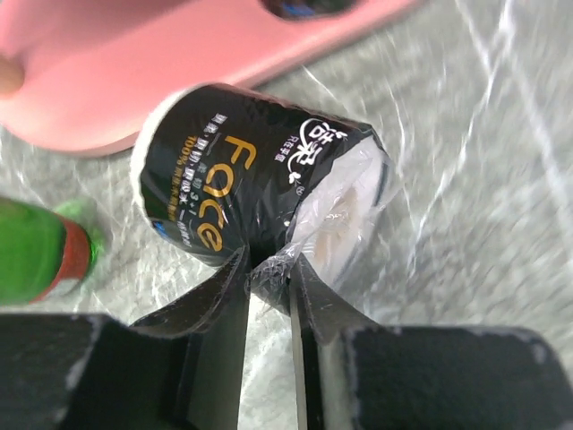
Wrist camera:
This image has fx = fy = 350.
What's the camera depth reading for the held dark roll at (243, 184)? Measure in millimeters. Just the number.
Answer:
139
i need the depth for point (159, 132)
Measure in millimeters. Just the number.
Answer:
161
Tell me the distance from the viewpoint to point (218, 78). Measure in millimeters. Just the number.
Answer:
255
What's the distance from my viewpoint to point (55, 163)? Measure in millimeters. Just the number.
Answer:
283
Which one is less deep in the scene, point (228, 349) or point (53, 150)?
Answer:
point (228, 349)
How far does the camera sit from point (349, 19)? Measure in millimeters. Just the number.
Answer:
255
